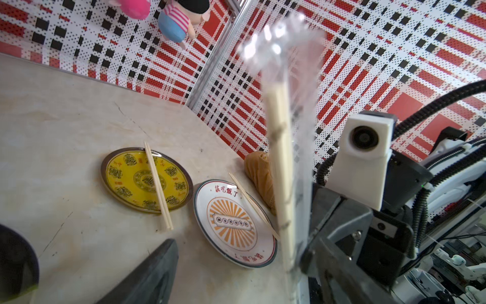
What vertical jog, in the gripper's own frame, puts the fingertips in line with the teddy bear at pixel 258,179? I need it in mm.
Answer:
224 mm down
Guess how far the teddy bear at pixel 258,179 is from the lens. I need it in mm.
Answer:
about 527 mm
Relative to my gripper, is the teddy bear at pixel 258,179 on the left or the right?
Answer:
right
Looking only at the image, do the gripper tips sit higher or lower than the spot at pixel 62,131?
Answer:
lower
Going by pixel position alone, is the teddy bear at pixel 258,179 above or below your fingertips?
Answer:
above
